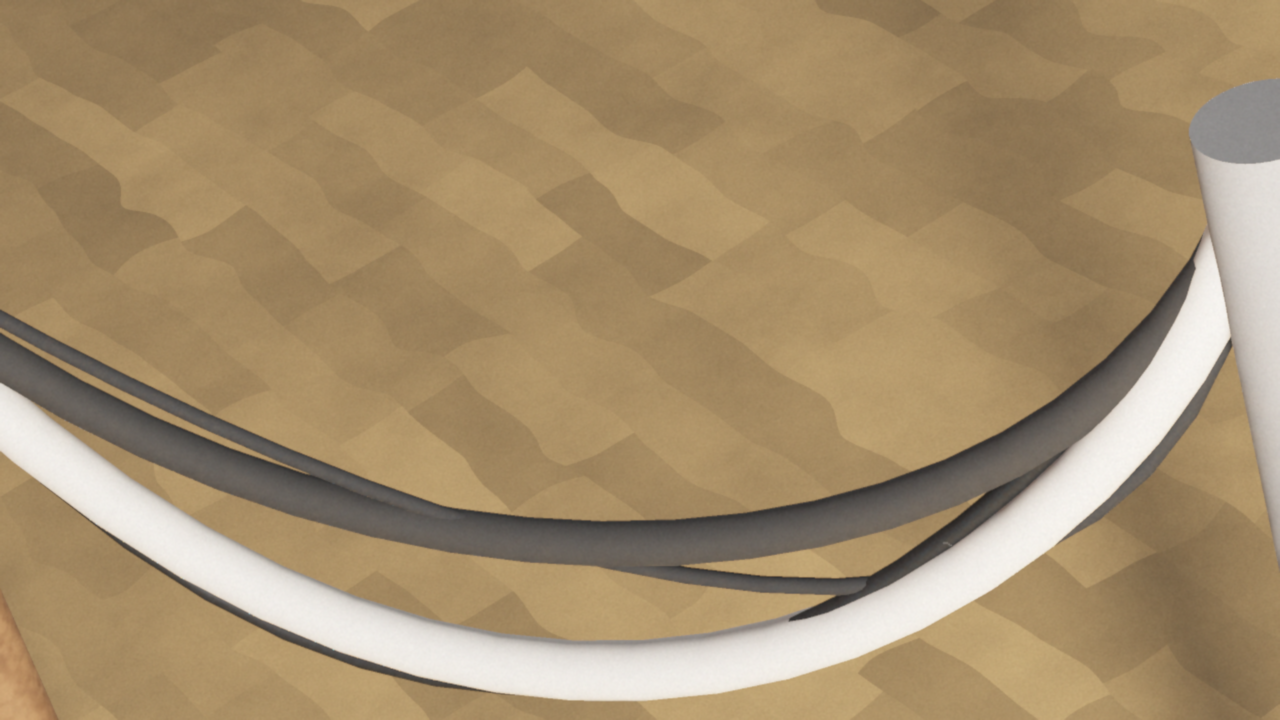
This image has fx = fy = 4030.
<question>What is the distance between the camera and pixel (737,188)?</question>
<answer>Roughly 1.40 metres.</answer>
<question>I'd like to know which is nearer the camera: pixel (201,25) or pixel (858,597).</question>
<answer>Pixel (858,597).</answer>
<question>Camera distance of pixel (902,488)?</question>
<answer>Roughly 0.75 metres.</answer>
<question>Determine whether pixel (1269,236) or pixel (711,406) is closer to the camera.</question>
<answer>Pixel (1269,236).</answer>
<question>What distance is pixel (476,350) from the camera at?</question>
<answer>Roughly 1.36 metres.</answer>
<question>How far do you reckon pixel (858,597) is from pixel (711,406)?</question>
<answer>Roughly 0.53 metres.</answer>
